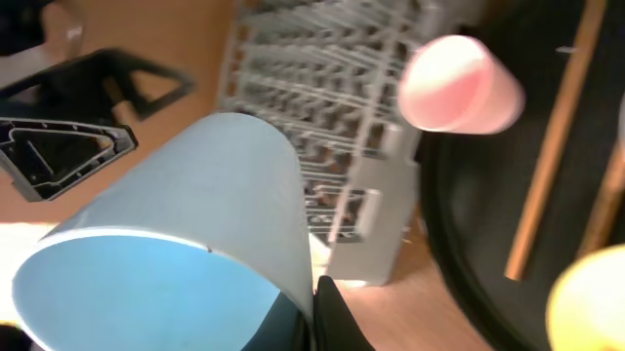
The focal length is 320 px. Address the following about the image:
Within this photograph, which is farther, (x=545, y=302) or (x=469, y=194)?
(x=469, y=194)

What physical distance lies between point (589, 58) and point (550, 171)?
0.297 feet

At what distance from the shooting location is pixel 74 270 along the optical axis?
9.4cm

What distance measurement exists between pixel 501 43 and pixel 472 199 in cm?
15.2

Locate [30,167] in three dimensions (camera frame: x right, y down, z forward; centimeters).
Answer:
(-17.7, -0.5, 19.9)

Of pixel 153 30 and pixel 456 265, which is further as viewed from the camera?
pixel 153 30

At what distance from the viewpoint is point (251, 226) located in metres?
0.078

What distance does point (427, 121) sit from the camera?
0.267 m

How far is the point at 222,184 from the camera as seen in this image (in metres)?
0.085

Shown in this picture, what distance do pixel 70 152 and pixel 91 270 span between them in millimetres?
145

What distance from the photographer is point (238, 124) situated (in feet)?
0.398

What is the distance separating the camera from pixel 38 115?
7.34 inches

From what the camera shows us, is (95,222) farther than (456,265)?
No

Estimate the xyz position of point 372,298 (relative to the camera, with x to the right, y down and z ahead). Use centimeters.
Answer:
(8.2, 16.3, 41.4)

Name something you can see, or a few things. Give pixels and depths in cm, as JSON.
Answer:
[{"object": "cup", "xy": [186, 234], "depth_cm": 6.7}]

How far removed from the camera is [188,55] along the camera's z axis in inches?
32.50

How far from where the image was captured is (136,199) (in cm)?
7.5

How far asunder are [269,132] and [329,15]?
0.370 m
